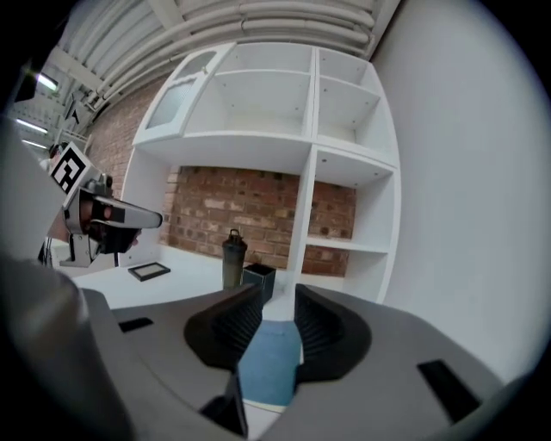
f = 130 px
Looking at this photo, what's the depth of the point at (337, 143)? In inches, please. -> 12.0
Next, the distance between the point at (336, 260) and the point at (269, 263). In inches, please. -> 13.1
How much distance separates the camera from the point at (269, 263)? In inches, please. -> 23.9
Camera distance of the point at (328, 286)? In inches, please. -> 20.7
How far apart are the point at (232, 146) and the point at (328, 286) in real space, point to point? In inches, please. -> 26.3
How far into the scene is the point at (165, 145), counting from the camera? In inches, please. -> 14.1
